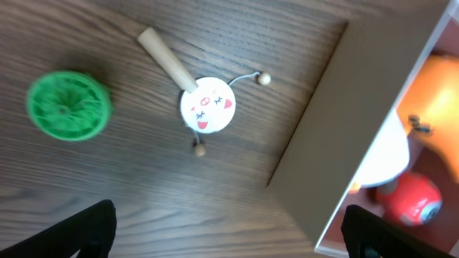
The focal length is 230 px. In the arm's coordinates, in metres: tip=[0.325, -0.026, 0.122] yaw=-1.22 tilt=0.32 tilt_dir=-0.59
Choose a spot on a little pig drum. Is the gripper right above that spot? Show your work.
Little pig drum: at (208, 105)
Where the gripper would land: (192, 129)
Error right in the picture ~ 0.013 m
Error up in the picture ~ 0.024 m
Picture right, in the arm's axes = (cos(yaw), sin(yaw)) = (cos(-1.22), sin(-1.22)) = (0.344, -0.939)
Picture up, in the arm's axes = (-sin(yaw), cos(yaw)) = (0.939, 0.344)
Move = error right * picture right + error up * picture up = 0.013 * (0.344, -0.939) + 0.024 * (0.939, 0.344) = (0.027, -0.004) m
New position = tip + move = (0.325, -0.026) + (0.027, -0.004) = (0.352, -0.030) m
Length of the move = sqrt(0.027**2 + (-0.004)**2) = 0.027 m
Lined up (within 0.02 m)? 0.027 >= 0.02, so no
